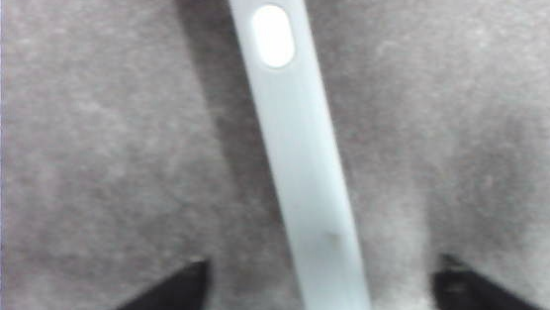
(1) Q: how far are the fingertips from the handle @ (302, 180)?
[A] 16 mm [B] 30 mm [C] 58 mm [D] 8 mm
Solution: [B]
